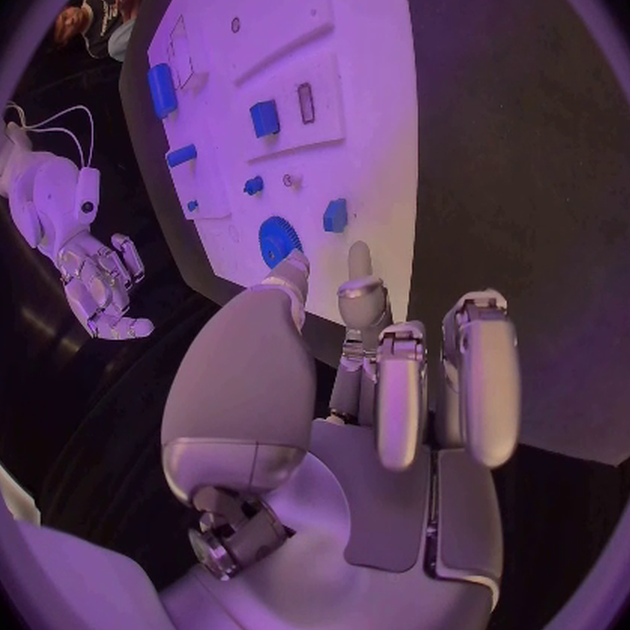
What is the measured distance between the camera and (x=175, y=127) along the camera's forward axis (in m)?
0.221

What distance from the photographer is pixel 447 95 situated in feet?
0.268

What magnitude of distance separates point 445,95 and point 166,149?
43.3 centimetres

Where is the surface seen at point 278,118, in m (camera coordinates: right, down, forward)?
(-0.033, -0.136, 0.144)

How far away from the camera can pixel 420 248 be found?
152 millimetres

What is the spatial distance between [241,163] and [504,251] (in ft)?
0.863

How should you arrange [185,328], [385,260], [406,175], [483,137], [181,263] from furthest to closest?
[185,328] → [181,263] → [385,260] → [406,175] → [483,137]

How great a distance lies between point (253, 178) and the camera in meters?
0.204

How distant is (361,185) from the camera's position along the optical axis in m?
0.149

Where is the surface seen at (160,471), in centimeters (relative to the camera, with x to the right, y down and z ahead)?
(-41.2, 33.6, 39.7)

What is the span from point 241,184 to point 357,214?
0.480 feet

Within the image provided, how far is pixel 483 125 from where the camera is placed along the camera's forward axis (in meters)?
0.079

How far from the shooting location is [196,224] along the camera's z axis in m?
0.336

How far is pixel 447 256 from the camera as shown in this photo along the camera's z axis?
141mm

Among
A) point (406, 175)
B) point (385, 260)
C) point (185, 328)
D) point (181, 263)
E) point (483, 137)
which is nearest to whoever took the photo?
point (483, 137)

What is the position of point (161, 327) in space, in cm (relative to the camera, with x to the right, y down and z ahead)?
(-70.0, 5.1, 78.9)

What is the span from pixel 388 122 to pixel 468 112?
5.5 cm

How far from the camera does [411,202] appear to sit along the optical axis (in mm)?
135

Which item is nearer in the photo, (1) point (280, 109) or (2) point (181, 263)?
(1) point (280, 109)

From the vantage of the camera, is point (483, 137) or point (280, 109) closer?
point (483, 137)

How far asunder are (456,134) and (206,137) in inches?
10.44

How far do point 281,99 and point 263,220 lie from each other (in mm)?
115

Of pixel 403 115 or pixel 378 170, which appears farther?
pixel 378 170
